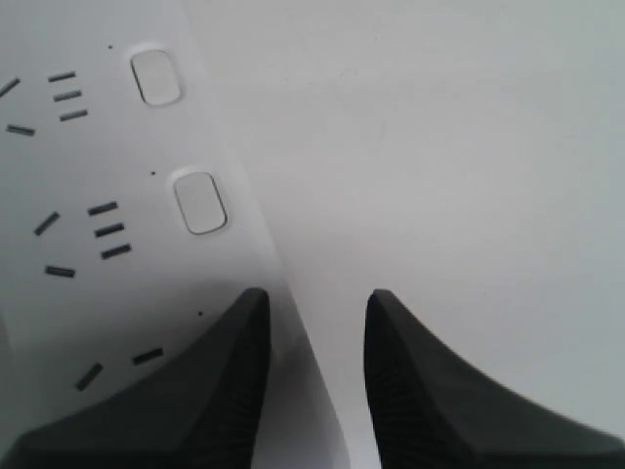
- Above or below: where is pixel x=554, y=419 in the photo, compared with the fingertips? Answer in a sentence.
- In the photo, pixel x=554, y=419 is below the fingertips.
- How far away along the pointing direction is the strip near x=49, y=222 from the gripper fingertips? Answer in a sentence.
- To be level with the strip near x=49, y=222, the gripper must still advance 1.8 centimetres.
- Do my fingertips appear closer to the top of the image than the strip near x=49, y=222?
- No.
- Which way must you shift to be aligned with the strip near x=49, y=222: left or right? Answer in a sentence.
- For alignment with the strip near x=49, y=222, the direction of travel is left.
